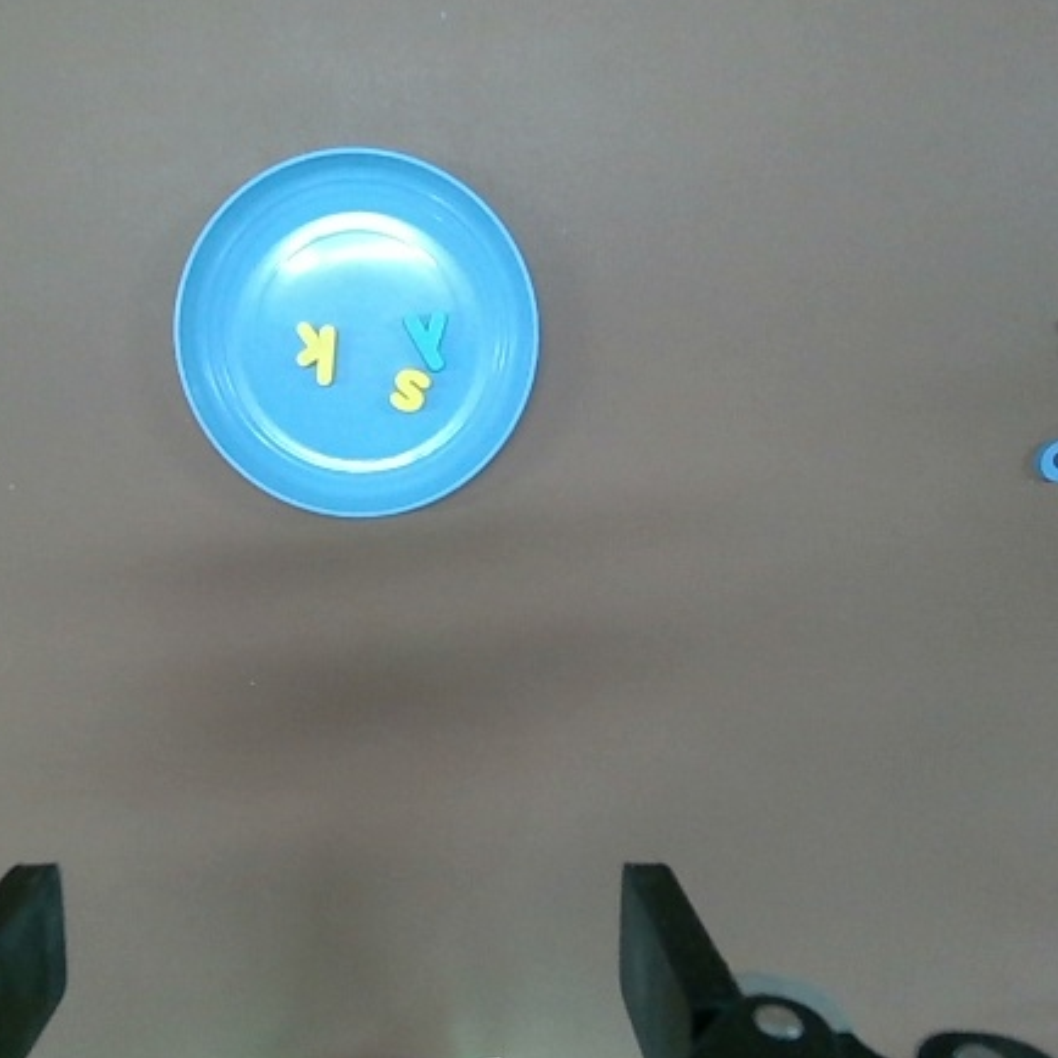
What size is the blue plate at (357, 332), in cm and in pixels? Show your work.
Actual size ≈ 19.7 cm
Edge pixels: (357, 149), (357, 518)
Size in the image = 518 - 149 = 369 px
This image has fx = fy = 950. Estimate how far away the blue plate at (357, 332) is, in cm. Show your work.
Depth = focal length * actual size / size in the image = 950 * 19.7 / 369 = 50.7 cm
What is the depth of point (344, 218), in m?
0.515
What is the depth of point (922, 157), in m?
0.518
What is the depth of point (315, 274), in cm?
52.3
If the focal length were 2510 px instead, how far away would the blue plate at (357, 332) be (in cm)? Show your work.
Depth = focal length * actual size / size in the image = 2510 * 19.7 / 369 = 134.0 cm
